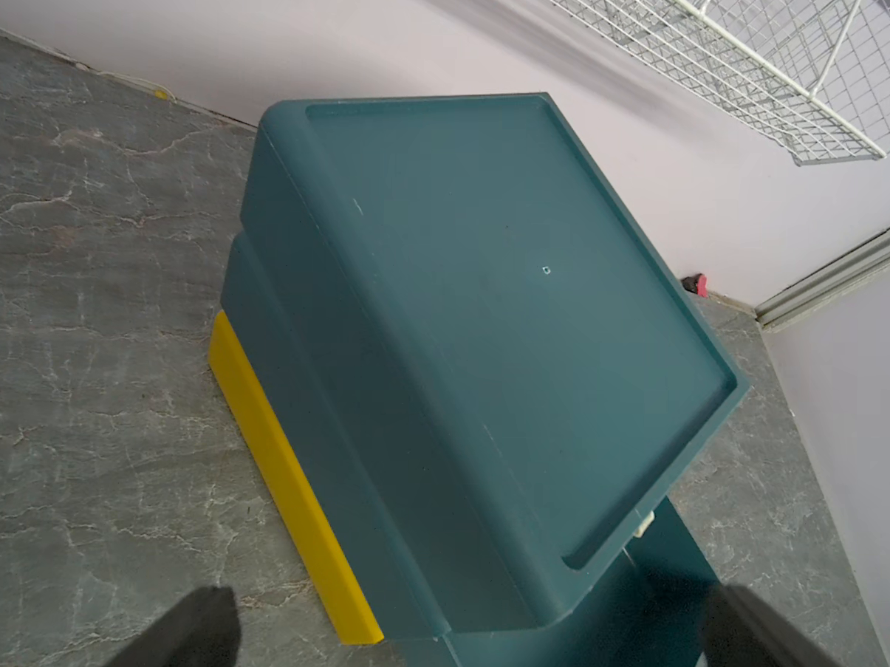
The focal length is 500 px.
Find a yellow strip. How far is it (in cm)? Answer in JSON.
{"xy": [285, 476], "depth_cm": 29.7}
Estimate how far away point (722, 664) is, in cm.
8.8
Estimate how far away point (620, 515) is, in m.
0.188
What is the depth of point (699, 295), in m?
0.773
